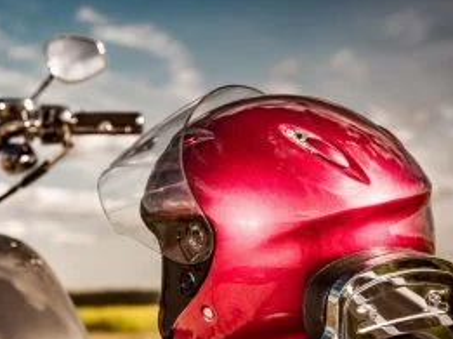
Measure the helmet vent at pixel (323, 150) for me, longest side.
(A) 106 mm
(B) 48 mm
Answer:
(A) 106 mm
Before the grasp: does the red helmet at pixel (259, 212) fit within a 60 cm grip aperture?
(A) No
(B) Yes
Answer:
(B) Yes
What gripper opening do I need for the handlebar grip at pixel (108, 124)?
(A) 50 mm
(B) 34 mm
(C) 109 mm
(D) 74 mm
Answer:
(B) 34 mm
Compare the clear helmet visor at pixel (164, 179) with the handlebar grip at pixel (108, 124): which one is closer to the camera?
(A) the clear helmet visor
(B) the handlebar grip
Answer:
(A) the clear helmet visor
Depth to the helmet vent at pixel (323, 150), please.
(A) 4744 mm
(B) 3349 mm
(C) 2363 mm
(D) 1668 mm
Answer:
(D) 1668 mm
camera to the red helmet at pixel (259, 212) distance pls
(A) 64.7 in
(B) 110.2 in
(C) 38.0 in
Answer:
(A) 64.7 in
